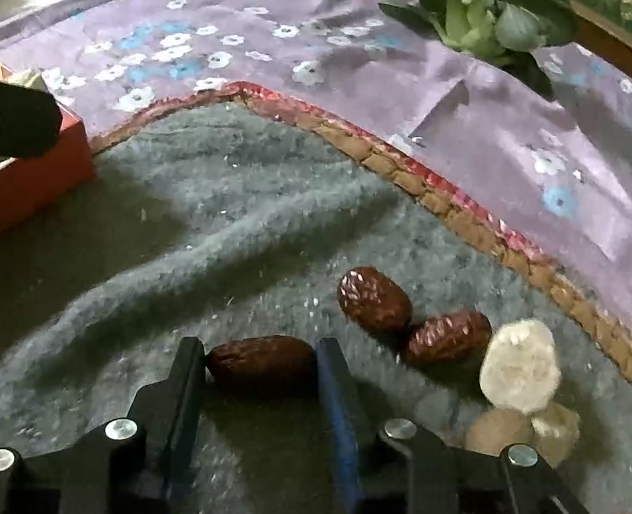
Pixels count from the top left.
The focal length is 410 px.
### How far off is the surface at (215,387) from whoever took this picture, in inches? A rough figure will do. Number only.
5

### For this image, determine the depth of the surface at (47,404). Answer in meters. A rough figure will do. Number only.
0.10

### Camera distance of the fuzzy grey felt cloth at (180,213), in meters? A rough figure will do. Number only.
0.16

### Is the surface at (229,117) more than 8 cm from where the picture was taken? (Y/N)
Y

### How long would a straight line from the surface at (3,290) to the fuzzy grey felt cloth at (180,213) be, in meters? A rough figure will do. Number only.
0.08

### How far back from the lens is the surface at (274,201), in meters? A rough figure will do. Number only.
0.17

